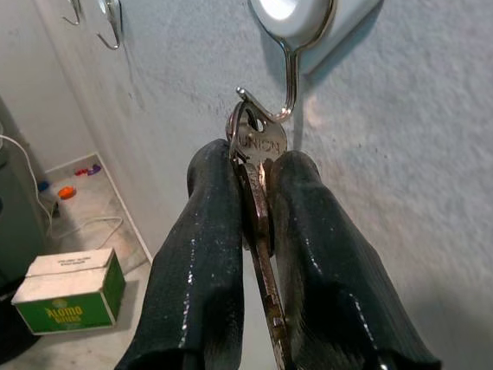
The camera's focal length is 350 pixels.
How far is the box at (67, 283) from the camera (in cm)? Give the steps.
Actual span ≈ 22.3 cm
Edge pixels: (64, 254), (72, 330)
Span in pixels = √((72 − 64)² + (330 − 254)²) = 76 px
Distance = focal length × actual span ÷ span in pixels = 350 × 22.3 ÷ 76 = 102.7 cm
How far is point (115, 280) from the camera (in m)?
1.032
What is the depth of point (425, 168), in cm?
8.6
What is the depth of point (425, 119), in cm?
8.1
